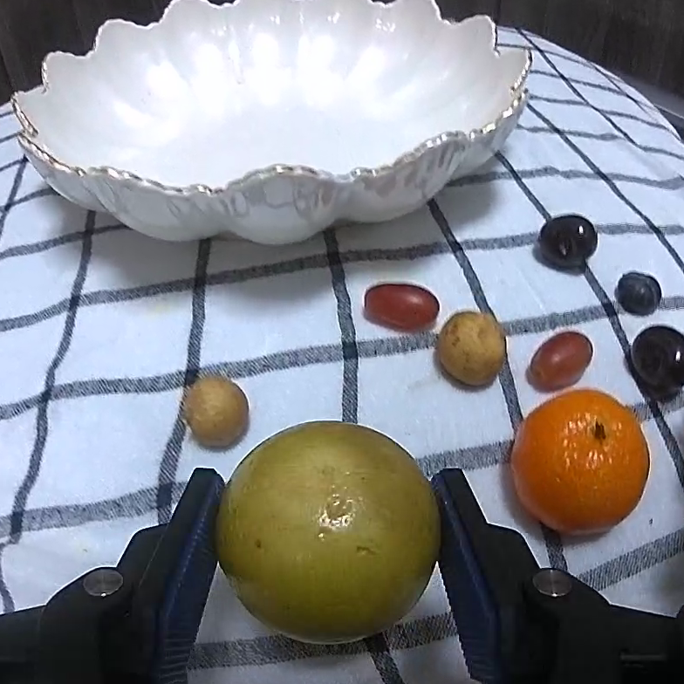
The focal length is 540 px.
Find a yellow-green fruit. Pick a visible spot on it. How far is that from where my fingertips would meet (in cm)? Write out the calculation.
Where the fingertips would meet: at (325, 485), depth ~ 13.1 cm
Yellow-green fruit: at (329, 530), depth ~ 8.8 cm
Ahead = object depth - fingertip depth = 8.8 - 13.1 = -4.3 cm
Right of the fingertips ~ 0.1 cm
Down from the fingertips ~ -0.3 cm
Distance = sqrt(ahead**2 + right**2 + down**2) = sqrt((-4.3)**2 + 0.1**2 + (-0.3)**2) = 4.3 cm
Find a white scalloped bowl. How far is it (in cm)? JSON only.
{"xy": [272, 188], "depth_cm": 17.4}
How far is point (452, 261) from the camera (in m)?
0.239
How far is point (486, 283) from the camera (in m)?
0.230
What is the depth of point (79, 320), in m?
0.220
